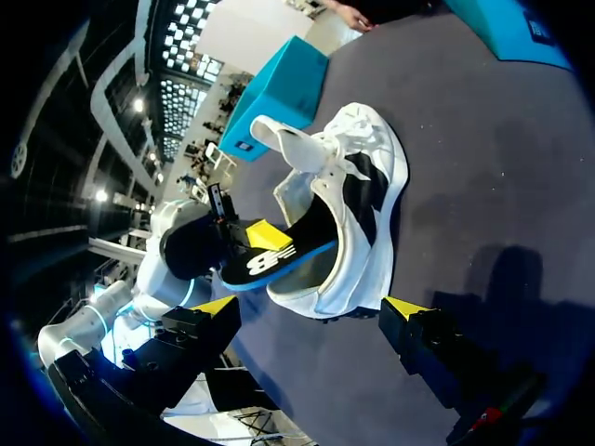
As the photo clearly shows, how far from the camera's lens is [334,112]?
1.160ft

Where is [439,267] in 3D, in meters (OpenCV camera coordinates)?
(0.129, 0.039, 0.163)

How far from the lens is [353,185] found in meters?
0.180

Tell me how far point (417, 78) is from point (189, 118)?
734.9 cm

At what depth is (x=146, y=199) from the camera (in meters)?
4.670

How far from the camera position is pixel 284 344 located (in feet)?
1.045

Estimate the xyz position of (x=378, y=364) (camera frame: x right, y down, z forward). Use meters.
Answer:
(0.081, 0.161, 0.180)

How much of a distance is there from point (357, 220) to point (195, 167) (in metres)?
6.567

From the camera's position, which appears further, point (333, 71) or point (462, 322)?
point (333, 71)

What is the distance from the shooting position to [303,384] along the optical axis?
25.7cm

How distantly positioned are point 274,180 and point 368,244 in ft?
1.189

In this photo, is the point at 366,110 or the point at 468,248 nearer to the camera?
the point at 468,248

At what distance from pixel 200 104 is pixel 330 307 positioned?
7360 millimetres

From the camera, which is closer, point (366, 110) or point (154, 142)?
point (366, 110)

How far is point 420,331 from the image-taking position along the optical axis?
0.201 feet

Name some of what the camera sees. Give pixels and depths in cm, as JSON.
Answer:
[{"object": "padded white tongue", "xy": [280, 139], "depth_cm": 13.9}]

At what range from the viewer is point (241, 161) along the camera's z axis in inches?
31.98

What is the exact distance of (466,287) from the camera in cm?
13.6
